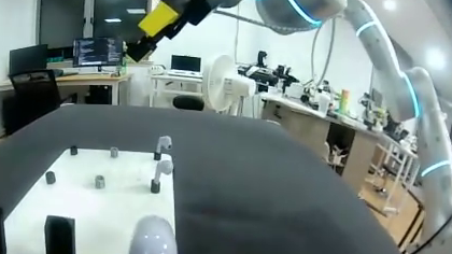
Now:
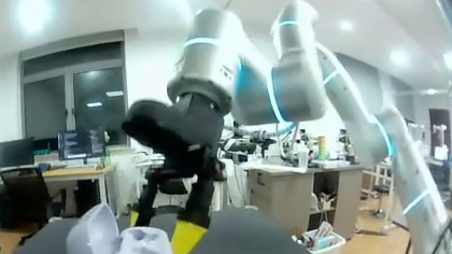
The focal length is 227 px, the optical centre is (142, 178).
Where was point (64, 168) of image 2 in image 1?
[77, 74]
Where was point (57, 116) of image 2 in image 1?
[74, 26]
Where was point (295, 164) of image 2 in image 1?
[315, 107]
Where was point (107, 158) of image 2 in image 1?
[122, 68]
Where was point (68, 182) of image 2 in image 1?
[80, 87]
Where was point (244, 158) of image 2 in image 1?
[264, 89]
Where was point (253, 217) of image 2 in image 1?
[276, 130]
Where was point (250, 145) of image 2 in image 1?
[272, 78]
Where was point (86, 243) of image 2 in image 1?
moved
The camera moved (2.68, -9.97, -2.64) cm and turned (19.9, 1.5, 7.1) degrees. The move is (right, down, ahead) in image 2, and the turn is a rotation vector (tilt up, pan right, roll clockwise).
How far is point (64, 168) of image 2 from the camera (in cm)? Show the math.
Same point in image 1: (77, 74)
Lens distortion: too large to triangulate
Depth by eye ≈ 249.9 cm
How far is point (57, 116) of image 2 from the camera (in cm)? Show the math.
Same point in image 1: (74, 26)
Lens distortion: too large to triangulate
Depth by eye ≈ 300.6 cm
